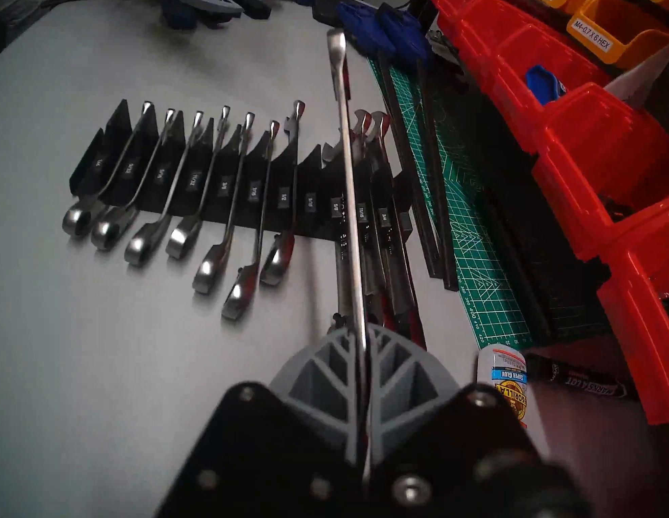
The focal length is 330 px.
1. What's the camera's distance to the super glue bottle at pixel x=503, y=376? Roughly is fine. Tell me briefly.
The depth is 20 centimeters.
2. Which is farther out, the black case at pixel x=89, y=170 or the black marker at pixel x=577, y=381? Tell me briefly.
I think the black marker.
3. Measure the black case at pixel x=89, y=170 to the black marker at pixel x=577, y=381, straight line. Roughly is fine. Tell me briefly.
approx 36 centimeters
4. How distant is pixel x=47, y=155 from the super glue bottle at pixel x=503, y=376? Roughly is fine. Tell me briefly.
It's about 33 centimeters.
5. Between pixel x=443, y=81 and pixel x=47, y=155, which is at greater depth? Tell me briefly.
Pixel x=443, y=81 is further.
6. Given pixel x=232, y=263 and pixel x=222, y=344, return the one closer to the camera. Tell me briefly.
Pixel x=222, y=344 is in front.
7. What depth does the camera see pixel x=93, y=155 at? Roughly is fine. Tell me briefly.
The camera is 19 centimeters from pixel x=93, y=155.
